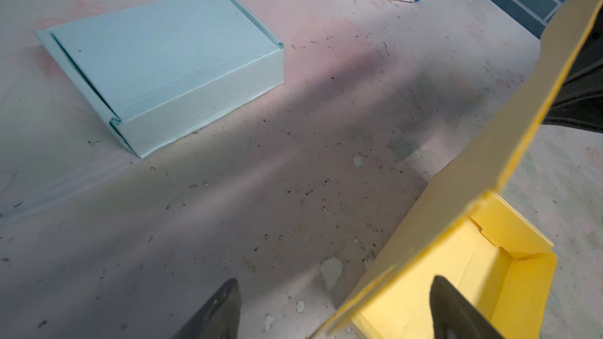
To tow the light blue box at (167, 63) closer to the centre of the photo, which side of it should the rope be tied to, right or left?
right
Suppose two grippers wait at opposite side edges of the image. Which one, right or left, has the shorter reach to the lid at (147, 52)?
left
